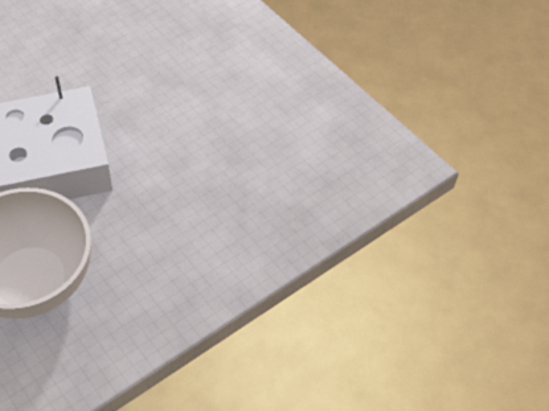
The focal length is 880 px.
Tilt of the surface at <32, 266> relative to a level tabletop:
0°
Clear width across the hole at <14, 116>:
2 cm
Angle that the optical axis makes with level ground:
54°
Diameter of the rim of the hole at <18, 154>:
2 cm
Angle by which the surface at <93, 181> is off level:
90°
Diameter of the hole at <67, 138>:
3 cm
